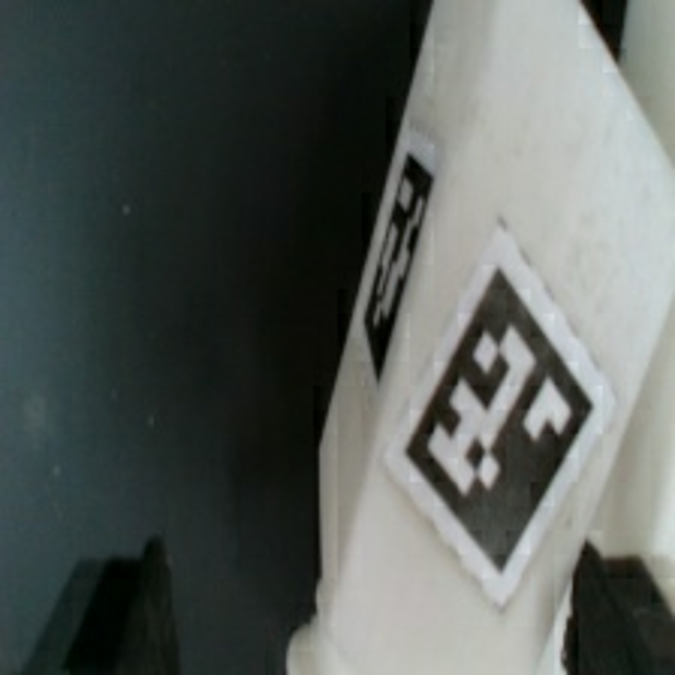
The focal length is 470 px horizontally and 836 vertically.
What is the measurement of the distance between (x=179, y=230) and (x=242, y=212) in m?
0.013

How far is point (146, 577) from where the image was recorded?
7.5 centimetres

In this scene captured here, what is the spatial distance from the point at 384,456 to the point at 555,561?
0.095 ft

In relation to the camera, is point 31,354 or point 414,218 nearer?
point 414,218

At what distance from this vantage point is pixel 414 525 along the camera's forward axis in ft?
0.234

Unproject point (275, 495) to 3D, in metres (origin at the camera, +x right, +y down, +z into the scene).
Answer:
(-0.015, 0.021, 0.107)

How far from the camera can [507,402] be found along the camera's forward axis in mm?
69

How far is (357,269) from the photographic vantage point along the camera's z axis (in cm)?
9.9

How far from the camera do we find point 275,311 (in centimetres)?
10.0

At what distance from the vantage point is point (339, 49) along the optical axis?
0.301ft

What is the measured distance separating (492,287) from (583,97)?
0.018 m

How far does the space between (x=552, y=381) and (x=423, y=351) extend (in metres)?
0.019

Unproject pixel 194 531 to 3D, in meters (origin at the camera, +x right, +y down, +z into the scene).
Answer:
(-0.033, 0.025, 0.108)

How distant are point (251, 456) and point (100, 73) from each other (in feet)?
0.171

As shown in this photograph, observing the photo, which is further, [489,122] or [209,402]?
[209,402]

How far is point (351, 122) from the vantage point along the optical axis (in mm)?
94

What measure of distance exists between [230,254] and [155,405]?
0.082 feet

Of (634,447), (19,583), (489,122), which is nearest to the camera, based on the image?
(489,122)

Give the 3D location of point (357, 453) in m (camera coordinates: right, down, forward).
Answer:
(0.002, 0.011, 0.076)

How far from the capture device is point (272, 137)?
0.094 m

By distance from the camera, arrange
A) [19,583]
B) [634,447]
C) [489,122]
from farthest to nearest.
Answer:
[19,583], [634,447], [489,122]

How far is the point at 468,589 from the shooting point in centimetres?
7.4
